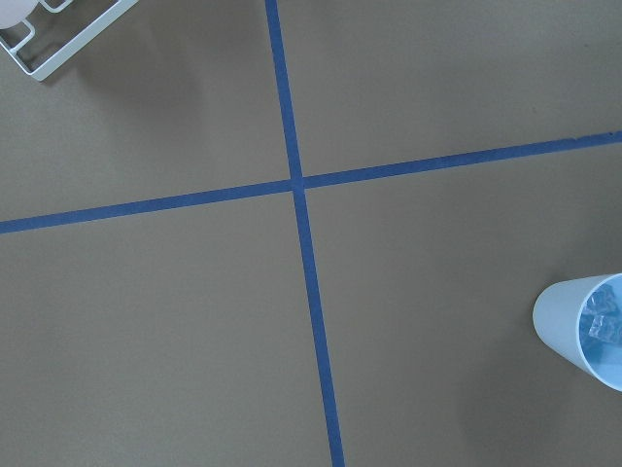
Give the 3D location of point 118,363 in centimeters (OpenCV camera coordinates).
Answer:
(-16.0, 10.5, 37.3)

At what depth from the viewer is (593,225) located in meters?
0.372

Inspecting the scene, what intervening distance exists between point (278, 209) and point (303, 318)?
92 mm

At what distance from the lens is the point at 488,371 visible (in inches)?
14.51

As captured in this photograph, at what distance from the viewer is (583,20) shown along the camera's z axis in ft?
1.245

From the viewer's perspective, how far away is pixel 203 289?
1.228 feet

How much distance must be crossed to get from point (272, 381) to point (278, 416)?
0.094 feet

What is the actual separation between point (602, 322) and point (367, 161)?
217mm

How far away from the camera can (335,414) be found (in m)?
0.369

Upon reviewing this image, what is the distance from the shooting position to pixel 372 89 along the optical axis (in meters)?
0.379

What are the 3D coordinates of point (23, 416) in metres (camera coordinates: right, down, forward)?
(-0.238, 0.150, 0.372)

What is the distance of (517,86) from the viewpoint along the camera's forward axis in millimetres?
378

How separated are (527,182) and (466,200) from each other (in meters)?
0.053

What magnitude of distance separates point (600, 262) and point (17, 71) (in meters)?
0.515

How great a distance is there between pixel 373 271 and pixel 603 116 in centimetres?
23.2

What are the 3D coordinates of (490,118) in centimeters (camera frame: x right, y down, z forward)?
(14.9, -9.8, 37.7)

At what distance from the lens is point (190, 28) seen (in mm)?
384

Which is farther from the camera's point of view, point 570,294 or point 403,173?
point 403,173

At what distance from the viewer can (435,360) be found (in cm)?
37.0

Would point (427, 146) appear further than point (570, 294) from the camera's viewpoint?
Yes
